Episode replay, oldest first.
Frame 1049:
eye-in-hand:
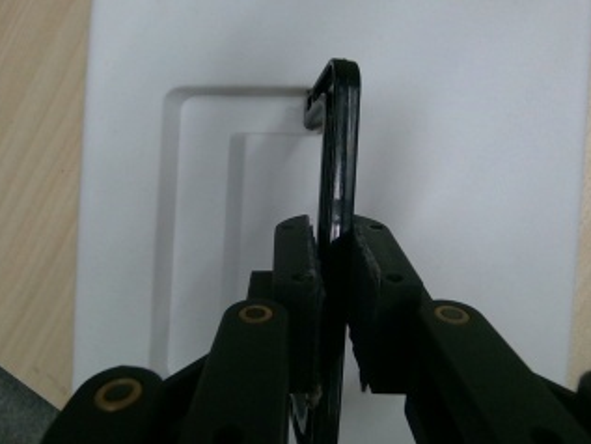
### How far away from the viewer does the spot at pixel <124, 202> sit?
I'd say 15cm.

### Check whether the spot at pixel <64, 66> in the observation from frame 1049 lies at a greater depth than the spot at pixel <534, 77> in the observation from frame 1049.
Yes

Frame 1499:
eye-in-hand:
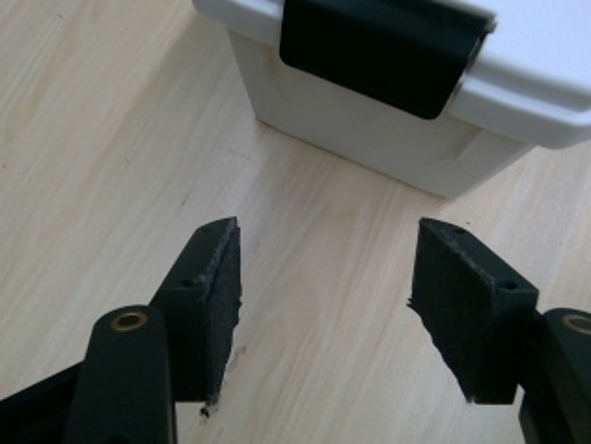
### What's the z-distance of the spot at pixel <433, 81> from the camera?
Roughly 14cm.

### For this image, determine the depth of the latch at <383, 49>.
Close to 14cm.

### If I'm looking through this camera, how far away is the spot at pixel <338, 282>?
Approximately 26cm.

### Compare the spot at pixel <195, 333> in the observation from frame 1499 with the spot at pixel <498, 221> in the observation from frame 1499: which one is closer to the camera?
The spot at pixel <195, 333> in the observation from frame 1499 is closer to the camera.

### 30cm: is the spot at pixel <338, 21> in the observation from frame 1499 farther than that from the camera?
No

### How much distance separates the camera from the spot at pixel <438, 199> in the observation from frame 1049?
Its depth is about 14cm.

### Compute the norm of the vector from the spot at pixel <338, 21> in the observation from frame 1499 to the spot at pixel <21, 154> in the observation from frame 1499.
Just about 26cm.

